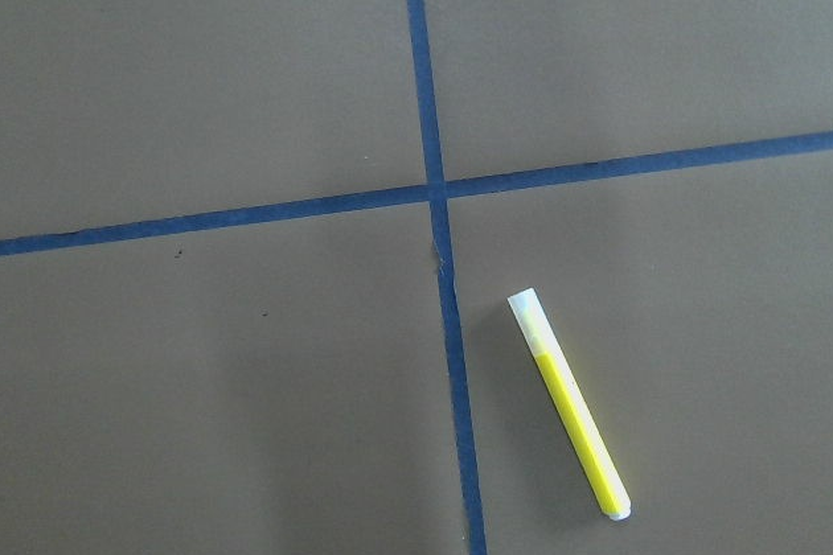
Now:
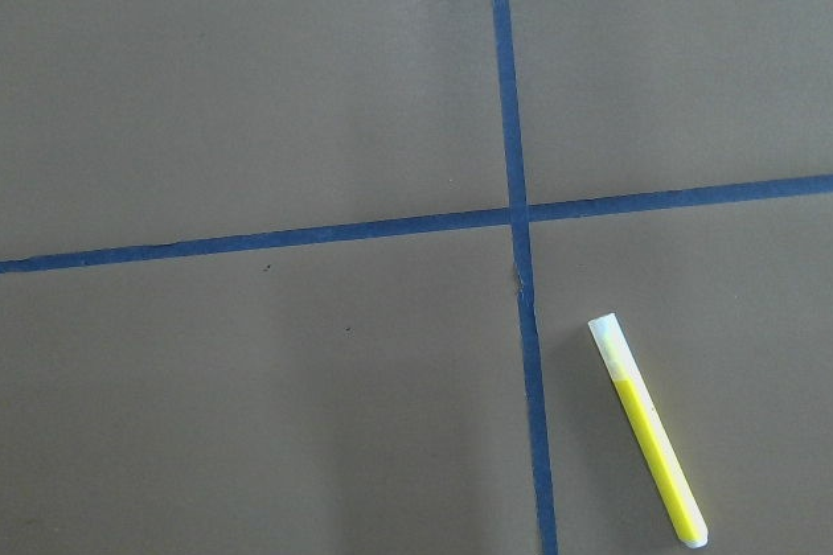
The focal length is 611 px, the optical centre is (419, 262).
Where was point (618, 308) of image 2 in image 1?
[536, 283]
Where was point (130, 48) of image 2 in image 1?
[25, 26]
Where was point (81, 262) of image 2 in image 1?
out of view
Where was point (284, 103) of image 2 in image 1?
[191, 81]
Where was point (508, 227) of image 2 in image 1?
[426, 205]
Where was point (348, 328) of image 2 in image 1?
[265, 314]
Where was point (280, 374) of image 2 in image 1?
[196, 364]
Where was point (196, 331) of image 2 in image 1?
[105, 322]
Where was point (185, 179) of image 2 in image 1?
[88, 163]
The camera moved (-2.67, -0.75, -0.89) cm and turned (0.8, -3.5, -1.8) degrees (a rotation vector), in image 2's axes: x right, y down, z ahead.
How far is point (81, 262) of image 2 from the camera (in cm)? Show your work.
Match in image 1: out of view, so can't triangulate
Depth ≈ 40.6 cm
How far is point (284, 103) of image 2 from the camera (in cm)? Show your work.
Match in image 1: (191, 81)
Lens distortion: small
With the camera's turn undone = (191, 81) rotated by (-0.8, 3.5, 1.8) degrees = (239, 87)
Shift in x = 239 - 284 = -45 px
Pixels from centre = 239 - 419 = -180 px
Depth = (focal length × move right - pixels from centre × move ahead) / shift = (611 × (-2.67) - (-180) × (-0.89)) / (-45) = (-1631.37 - 160.2) / (-45) = -1791.57 / (-45) = 39.8 cm
